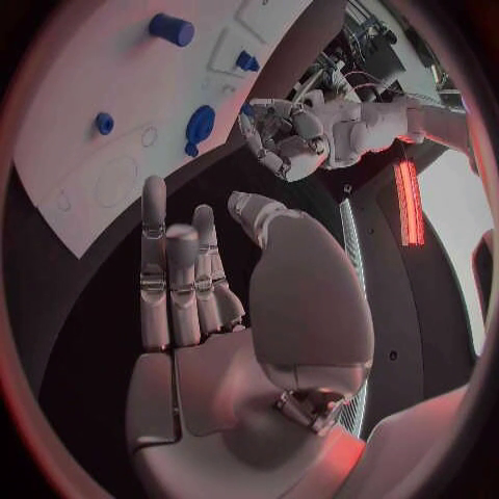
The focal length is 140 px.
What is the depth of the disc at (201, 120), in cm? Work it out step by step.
Actual size ≈ 5.9 cm
Opposite edges: (195, 145), (205, 105)
Apparent size = √((205 - 195)² + (145 - 105)²) = 41 px
Depth = focal length × actual size / apparent size = 140 × 5.9 / 41 = 20.1 cm
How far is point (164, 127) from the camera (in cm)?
13.9
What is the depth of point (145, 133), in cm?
11.7
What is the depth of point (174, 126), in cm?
15.2
